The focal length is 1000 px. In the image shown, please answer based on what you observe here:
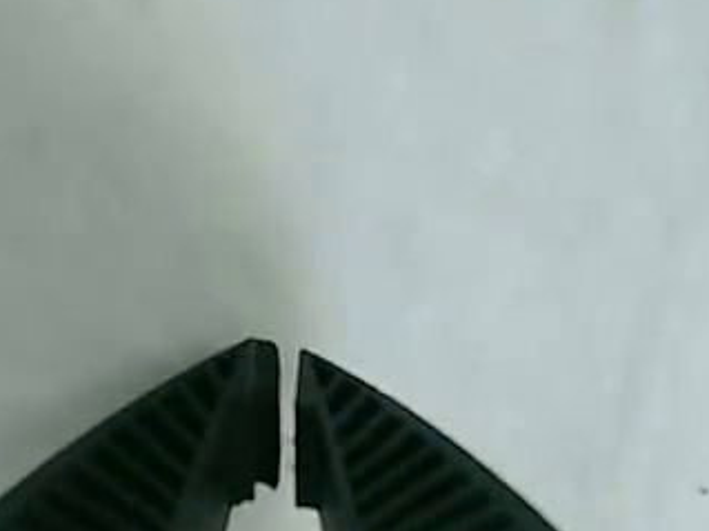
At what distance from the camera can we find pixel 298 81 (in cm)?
12.0

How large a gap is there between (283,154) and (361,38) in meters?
0.017

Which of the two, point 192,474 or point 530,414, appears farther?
point 530,414

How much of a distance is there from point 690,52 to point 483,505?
0.208ft

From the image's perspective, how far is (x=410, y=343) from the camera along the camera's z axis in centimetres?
12.7

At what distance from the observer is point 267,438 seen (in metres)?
0.122

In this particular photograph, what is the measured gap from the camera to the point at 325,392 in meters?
0.114

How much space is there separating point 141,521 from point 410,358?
4.3 cm

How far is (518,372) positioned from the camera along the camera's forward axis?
5.08 inches

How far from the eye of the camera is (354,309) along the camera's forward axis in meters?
0.125

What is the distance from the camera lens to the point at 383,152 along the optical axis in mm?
122

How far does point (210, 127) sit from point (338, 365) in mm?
32

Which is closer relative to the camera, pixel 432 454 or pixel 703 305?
pixel 432 454

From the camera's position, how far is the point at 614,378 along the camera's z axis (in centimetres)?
13.1

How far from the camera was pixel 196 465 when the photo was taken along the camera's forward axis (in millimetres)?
103

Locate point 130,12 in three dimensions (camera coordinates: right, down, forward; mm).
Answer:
(-26, -30, 116)

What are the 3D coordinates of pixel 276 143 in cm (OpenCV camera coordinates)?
(-0.9, -1.5, 12.1)

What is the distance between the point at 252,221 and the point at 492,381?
3.7cm

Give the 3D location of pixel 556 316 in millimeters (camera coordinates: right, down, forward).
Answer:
(26, 6, 128)

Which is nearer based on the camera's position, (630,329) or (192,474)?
(192,474)
